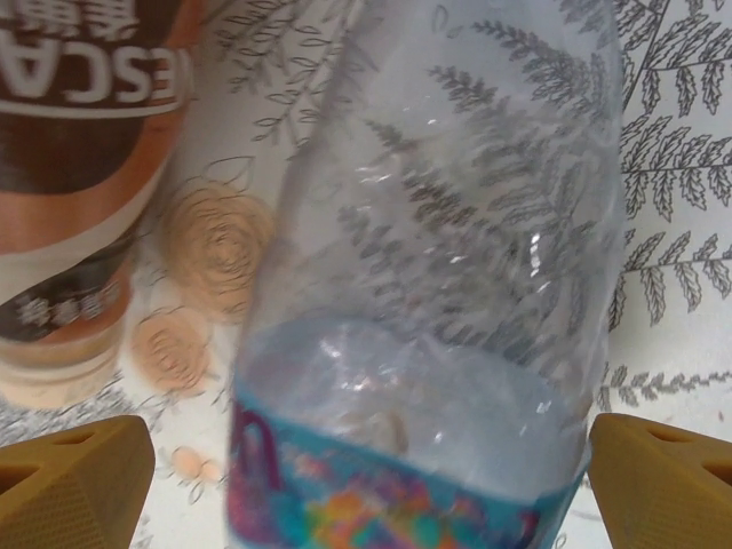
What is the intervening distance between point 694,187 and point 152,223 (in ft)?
0.444

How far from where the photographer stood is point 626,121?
0.093 meters

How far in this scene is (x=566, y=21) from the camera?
0.296 ft

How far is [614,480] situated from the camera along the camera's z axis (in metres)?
0.086

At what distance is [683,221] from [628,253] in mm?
12

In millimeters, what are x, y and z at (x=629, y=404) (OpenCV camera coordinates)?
(65, 32, 111)

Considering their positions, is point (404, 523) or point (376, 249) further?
point (376, 249)

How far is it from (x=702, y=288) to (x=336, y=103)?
0.093m

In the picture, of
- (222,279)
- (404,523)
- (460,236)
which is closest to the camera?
(404,523)

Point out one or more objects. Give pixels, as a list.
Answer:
- clear bottle (458,286)
- brown-labelled bottle (69,172)

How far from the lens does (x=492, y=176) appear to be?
0.337ft

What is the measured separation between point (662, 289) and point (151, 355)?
0.476 ft

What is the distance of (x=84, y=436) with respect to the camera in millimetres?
81

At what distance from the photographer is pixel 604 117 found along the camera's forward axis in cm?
9.4

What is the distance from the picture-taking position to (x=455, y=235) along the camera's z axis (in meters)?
0.109

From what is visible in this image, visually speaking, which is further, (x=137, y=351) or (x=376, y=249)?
(x=137, y=351)

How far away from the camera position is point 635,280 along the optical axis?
0.102m

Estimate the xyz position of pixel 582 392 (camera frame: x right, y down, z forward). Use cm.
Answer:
(5.4, 3.0, 11.2)
